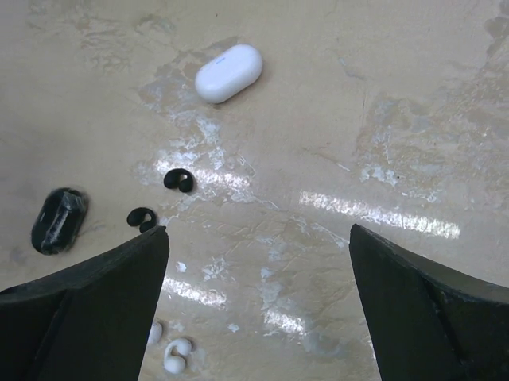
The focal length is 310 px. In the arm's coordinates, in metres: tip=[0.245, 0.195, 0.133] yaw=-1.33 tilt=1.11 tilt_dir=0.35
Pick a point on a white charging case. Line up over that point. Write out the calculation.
White charging case: pixel (229, 73)
Spot straight below the gripper: (290, 247)
Gap right in the image: about -0.046 m
Gap up in the image: about 0.151 m
Image right, in the arm's axes = (cos(yaw), sin(yaw)) = (cos(-1.33), sin(-1.33)) = (0.238, -0.971)
Image up, in the arm's axes = (-sin(yaw), cos(yaw)) = (0.971, 0.238)
Move = gap right * image right + gap up * image up = -0.046 * (0.238, -0.971) + 0.151 * (0.971, 0.238) = (0.136, 0.081) m
New position = tip + move = (0.245, 0.195) + (0.136, 0.081) = (0.381, 0.276) m
Distance to move = sqrt(0.136^2 + 0.081^2) = 0.158 m
Lined up to begin with (within 0.02 m)? 0.158 >= 0.02, so no
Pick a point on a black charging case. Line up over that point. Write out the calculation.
Black charging case: pixel (59, 219)
Spot straight below the gripper: (290, 247)
Gap right in the image: about -0.211 m
Gap up in the image: about 0.026 m
Image right, in the arm's axes = (cos(yaw), sin(yaw)) = (cos(-1.33), sin(-1.33)) = (0.238, -0.971)
Image up, in the arm's axes = (-sin(yaw), cos(yaw)) = (0.971, 0.238)
Move = gap right * image right + gap up * image up = -0.211 * (0.238, -0.971) + 0.026 * (0.971, 0.238) = (-0.025, 0.211) m
New position = tip + move = (0.245, 0.195) + (-0.025, 0.211) = (0.220, 0.406) m
Distance to move = sqrt((-0.025)^2 + 0.211^2) = 0.212 m
Lined up to begin with (within 0.02 m)? 0.212 >= 0.02, so no
